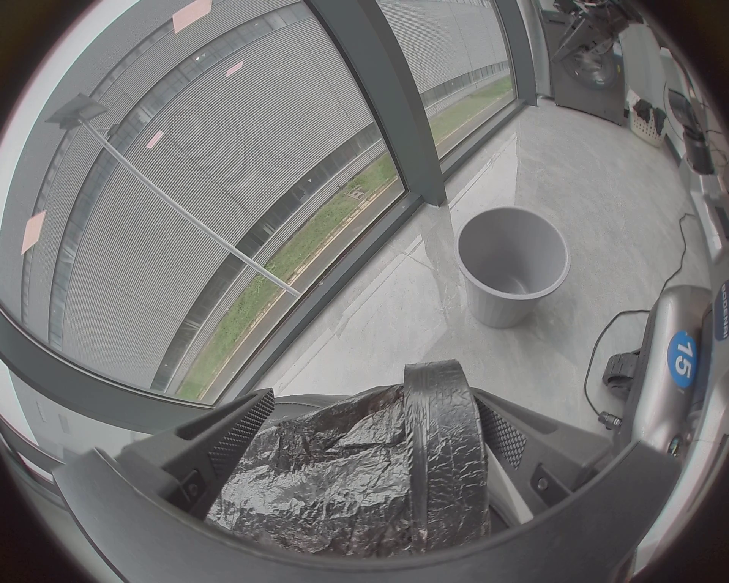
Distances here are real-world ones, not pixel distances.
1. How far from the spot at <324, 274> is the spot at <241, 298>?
12.8 in
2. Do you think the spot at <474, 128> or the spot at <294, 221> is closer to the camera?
The spot at <294, 221>
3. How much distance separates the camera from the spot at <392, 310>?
25.2 in
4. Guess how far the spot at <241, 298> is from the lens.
24.0 in
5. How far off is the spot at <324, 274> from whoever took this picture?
30.8 in
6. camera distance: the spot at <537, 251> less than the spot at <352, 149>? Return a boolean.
True
